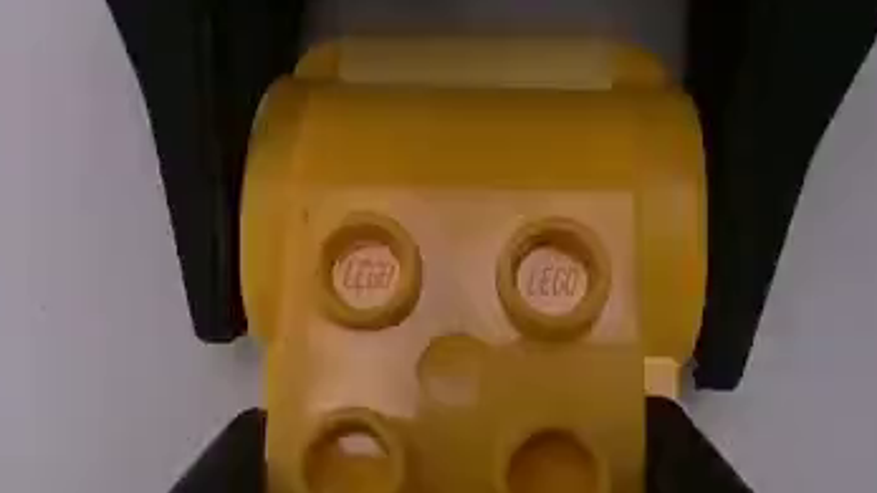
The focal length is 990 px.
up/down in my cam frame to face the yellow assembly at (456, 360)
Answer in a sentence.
It has to go up to point at the yellow assembly at (456, 360).
